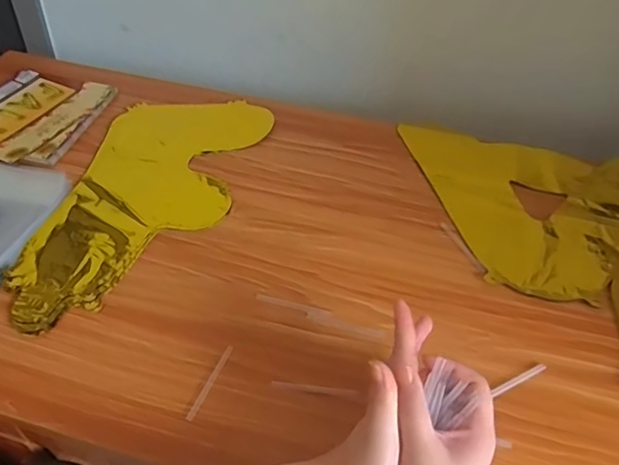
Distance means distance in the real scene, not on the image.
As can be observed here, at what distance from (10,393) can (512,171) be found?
25.59 inches

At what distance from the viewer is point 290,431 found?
437 mm

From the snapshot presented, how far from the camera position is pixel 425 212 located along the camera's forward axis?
64.2 cm

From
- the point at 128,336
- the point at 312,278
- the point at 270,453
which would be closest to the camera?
the point at 270,453

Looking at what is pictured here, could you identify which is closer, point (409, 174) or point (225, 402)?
point (225, 402)

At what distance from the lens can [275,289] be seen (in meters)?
0.534

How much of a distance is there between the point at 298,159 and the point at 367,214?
0.431ft

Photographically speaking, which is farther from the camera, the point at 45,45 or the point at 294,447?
the point at 45,45

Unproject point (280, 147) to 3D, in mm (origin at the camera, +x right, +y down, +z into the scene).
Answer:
(-42, -118, 699)

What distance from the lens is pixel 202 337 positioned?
0.486 meters

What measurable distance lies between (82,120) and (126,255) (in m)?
0.265

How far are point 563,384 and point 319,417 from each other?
0.234 meters

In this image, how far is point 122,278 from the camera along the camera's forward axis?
526 mm

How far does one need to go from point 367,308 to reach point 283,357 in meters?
0.108

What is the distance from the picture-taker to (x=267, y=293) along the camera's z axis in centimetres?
52.8

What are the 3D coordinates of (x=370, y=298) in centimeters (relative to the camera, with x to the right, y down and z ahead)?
(6.5, 7.0, 54.2)

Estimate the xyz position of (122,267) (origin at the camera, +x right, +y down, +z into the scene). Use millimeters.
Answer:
(-205, 39, 536)

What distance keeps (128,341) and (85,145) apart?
1.109 feet

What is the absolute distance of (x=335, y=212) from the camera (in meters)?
0.629

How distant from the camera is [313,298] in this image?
0.534m

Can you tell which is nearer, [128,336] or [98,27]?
[128,336]

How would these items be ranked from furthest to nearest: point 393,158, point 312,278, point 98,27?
point 98,27 > point 393,158 > point 312,278

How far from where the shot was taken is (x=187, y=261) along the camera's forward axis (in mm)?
550
